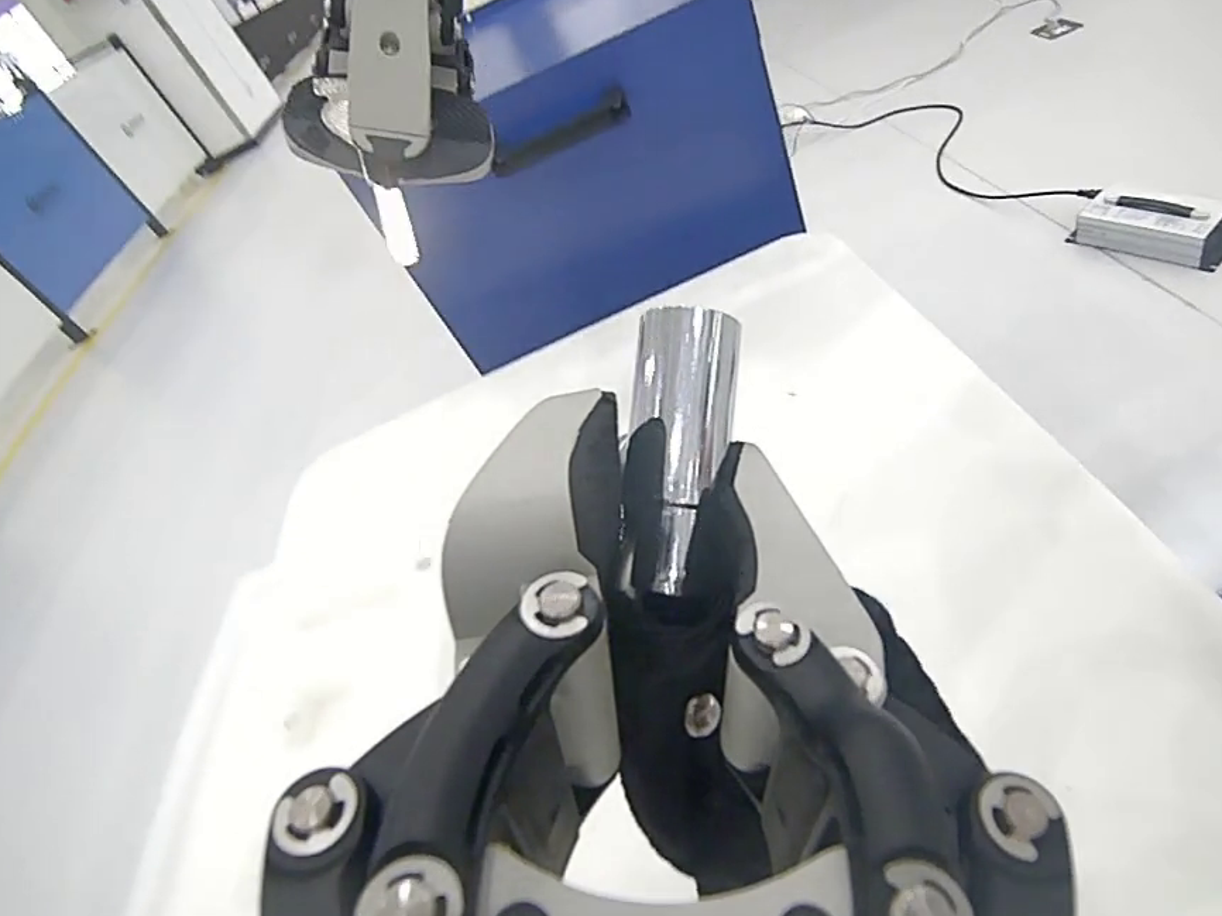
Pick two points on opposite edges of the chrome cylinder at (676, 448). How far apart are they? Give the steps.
Actual size ≈ 4.9 cm
Edge pixels: (658, 589), (695, 307)
Apparent size = √((695 - 658)² + (589 - 307)²) = 284 px
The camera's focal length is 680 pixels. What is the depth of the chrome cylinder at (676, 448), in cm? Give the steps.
Depth = focal length · actual size / apparent size = 680 · 4.9 / 284 = 11.7 cm
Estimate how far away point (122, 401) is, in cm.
271.9
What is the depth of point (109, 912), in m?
1.129
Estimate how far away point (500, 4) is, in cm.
100.8
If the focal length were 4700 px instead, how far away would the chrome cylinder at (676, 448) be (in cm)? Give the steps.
Depth = focal length · actual size / apparent size = 4700 · 4.9 / 284 = 81.1 cm
